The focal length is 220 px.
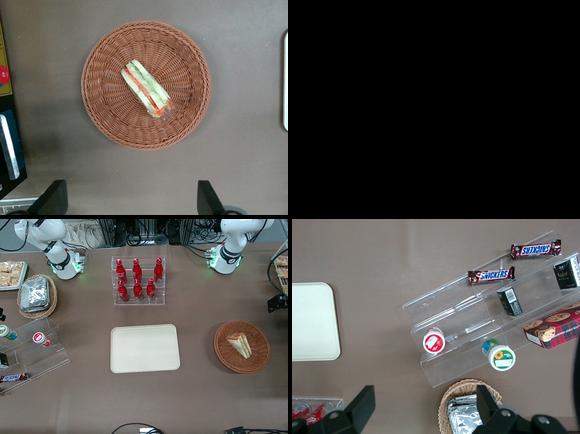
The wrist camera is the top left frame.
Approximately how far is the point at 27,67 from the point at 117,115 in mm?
256

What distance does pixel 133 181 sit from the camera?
0.62m

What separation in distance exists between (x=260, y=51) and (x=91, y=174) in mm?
538

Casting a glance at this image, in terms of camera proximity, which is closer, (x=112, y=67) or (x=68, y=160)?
(x=112, y=67)

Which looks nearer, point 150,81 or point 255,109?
point 150,81

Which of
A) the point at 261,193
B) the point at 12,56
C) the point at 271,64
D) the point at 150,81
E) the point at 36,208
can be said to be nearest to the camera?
the point at 36,208

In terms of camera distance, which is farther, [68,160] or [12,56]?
[68,160]

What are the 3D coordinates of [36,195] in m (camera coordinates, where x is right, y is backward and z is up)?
(-0.312, -0.646, -0.258)

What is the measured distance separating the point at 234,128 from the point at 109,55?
1.193 feet

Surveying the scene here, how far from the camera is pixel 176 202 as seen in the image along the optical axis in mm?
622

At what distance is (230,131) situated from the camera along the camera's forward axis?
0.57 meters

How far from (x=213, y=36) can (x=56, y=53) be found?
0.38 m

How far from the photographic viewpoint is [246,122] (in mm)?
559

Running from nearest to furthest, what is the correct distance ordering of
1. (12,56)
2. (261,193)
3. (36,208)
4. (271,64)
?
(36,208), (271,64), (12,56), (261,193)

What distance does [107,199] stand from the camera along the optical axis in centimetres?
63.4

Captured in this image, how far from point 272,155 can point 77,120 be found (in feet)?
1.72

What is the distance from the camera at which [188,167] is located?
59.7 cm

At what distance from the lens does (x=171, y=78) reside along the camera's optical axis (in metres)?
0.53

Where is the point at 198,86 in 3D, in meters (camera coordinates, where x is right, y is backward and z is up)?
(0.127, -0.511, 0.048)

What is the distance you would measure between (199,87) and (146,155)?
0.23m

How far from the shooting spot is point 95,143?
0.60 metres

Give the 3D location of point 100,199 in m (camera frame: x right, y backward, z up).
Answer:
(-0.124, -0.635, -0.265)

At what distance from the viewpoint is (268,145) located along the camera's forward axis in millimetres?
568
